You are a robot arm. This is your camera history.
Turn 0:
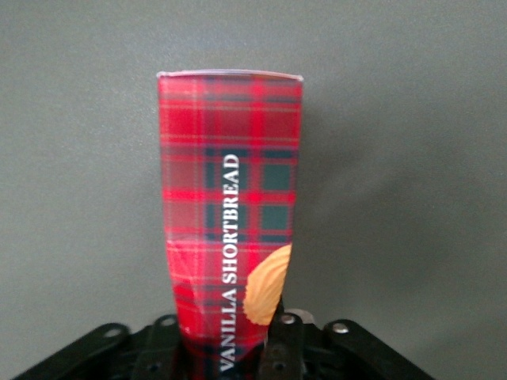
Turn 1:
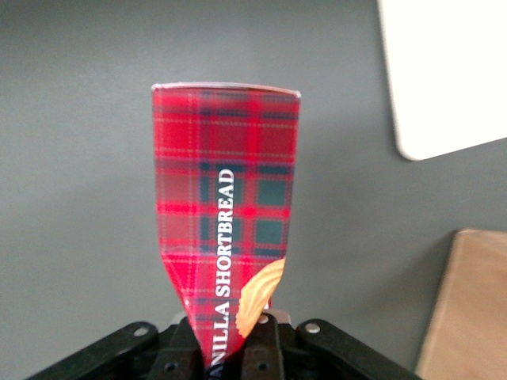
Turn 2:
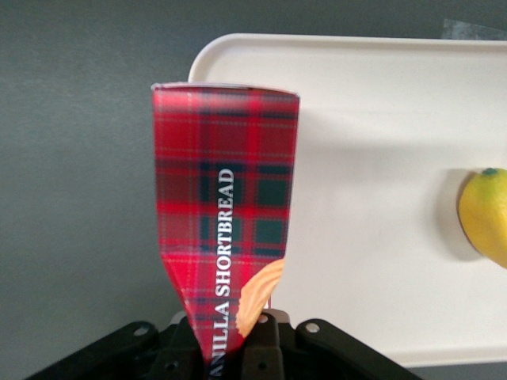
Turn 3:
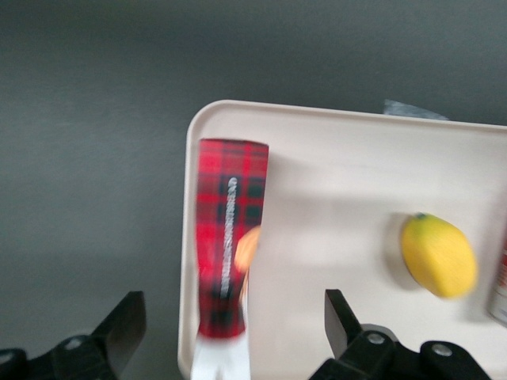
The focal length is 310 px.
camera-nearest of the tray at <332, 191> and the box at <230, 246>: the box
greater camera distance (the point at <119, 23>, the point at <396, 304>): the point at <396, 304>
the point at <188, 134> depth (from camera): 271 mm
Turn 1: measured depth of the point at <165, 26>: 394 mm
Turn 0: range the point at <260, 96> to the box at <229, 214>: 35 mm
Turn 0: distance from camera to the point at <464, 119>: 175 mm
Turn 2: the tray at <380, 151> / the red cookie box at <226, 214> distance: 183 mm
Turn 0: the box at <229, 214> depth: 93 mm
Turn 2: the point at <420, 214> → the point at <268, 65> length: 169 mm
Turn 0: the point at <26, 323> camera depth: 217 mm
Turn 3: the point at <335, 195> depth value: 297 mm
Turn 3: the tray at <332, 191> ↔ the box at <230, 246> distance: 148 mm
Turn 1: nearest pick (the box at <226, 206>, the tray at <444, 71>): the box
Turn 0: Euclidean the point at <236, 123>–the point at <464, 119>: 155 mm
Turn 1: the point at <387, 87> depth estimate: 431 mm
